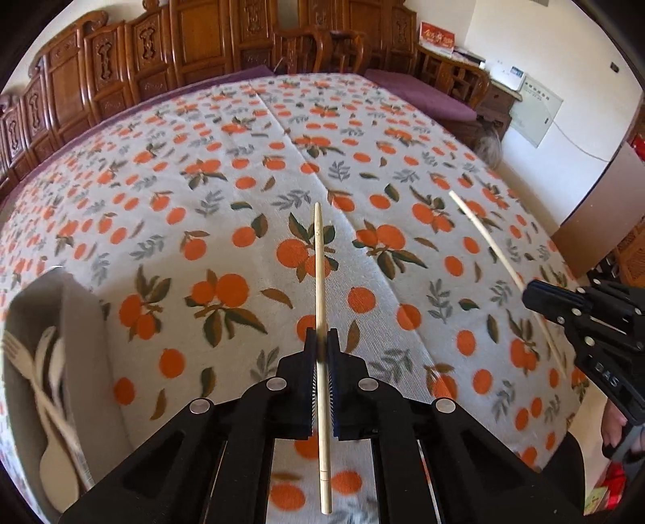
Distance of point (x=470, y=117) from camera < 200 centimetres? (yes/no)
yes

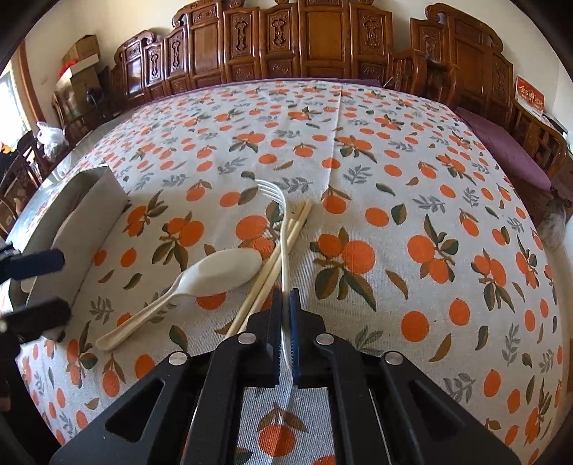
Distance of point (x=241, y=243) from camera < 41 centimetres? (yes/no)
yes

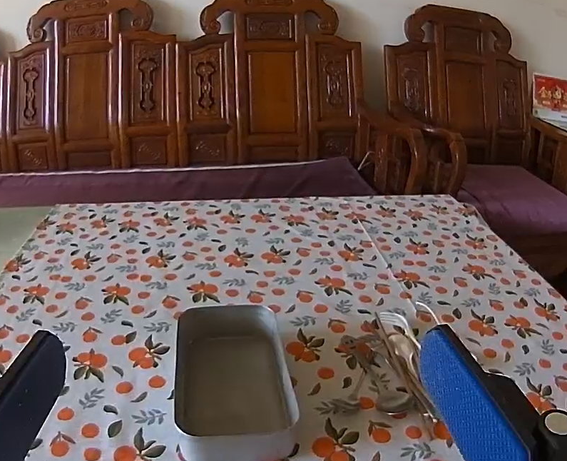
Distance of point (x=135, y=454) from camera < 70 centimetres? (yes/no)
yes

